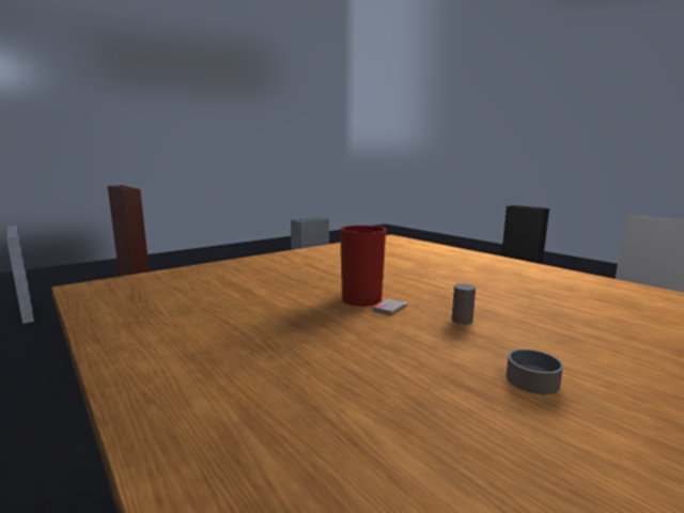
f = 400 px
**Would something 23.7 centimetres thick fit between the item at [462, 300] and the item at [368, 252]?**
no

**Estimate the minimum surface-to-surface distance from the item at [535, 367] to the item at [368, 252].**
~28.0 centimetres

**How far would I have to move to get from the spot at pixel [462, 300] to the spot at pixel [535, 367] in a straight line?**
~16.4 centimetres

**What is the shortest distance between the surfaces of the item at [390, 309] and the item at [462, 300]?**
~8.6 centimetres

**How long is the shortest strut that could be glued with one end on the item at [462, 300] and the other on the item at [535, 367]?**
~14.3 centimetres

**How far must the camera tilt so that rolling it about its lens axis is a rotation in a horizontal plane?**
~77°

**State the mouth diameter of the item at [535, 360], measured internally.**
~5.5 centimetres

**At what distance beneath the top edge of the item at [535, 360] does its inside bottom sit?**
~2.0 centimetres

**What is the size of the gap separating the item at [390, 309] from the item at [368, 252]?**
~1.1 centimetres

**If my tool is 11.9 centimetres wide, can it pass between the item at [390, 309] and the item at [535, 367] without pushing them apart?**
yes

